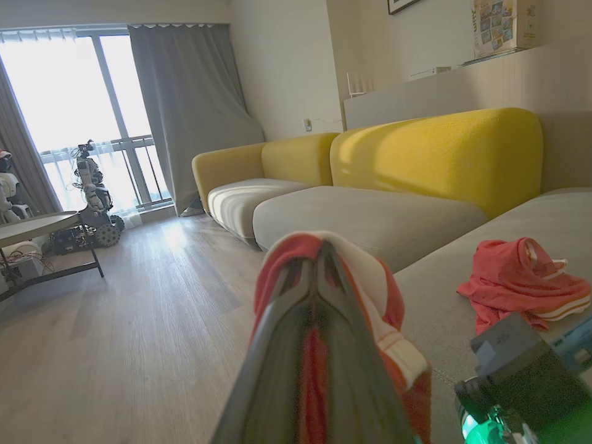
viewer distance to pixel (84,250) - 2.8m.
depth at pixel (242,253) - 2.0m.
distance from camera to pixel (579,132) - 1.0m.
